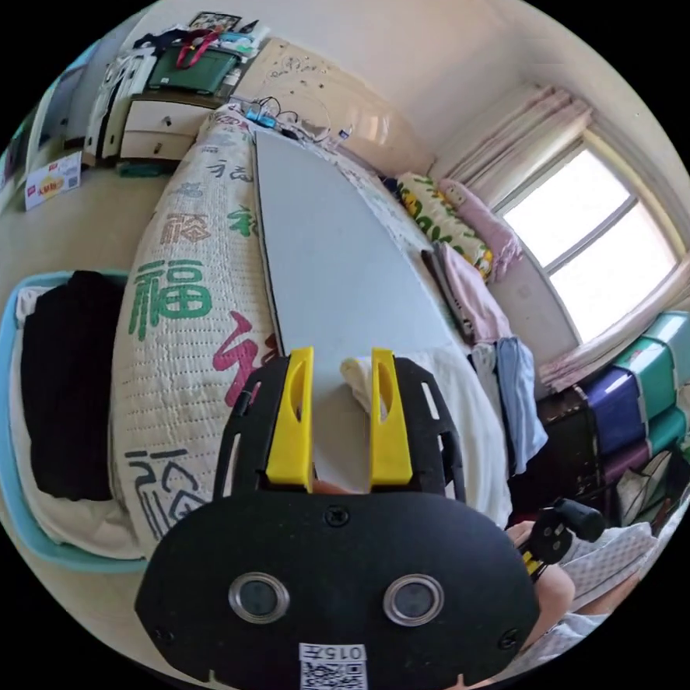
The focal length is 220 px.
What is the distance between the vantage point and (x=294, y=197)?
467mm

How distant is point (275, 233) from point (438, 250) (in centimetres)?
76.9

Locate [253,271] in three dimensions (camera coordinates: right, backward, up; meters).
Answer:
(-0.132, -0.291, 0.107)

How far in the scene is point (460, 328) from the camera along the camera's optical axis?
2.426 ft

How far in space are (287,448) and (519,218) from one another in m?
2.80

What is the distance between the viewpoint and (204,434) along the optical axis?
0.515 feet

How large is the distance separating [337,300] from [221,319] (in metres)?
0.18

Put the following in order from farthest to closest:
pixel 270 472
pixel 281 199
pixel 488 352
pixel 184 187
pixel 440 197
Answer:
pixel 440 197 > pixel 488 352 > pixel 281 199 > pixel 184 187 > pixel 270 472

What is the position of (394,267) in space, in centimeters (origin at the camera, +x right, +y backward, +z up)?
(13.8, -58.4, 21.9)

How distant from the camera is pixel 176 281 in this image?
0.688 feet

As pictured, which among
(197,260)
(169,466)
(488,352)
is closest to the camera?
(169,466)

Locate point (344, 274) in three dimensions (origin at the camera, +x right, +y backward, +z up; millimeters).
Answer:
(-1, -398, 131)

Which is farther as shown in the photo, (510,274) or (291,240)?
(510,274)

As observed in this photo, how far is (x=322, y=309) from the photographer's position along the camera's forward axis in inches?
12.41

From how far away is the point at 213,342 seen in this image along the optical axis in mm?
203

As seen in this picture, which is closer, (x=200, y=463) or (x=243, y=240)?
(x=200, y=463)

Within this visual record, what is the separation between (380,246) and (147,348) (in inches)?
24.41

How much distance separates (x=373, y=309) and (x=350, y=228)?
0.30m

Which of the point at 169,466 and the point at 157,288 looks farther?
the point at 157,288

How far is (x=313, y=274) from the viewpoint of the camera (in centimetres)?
34.3

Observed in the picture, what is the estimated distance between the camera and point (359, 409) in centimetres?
26.2

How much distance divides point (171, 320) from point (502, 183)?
2.64m

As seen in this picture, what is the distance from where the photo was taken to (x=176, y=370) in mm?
168
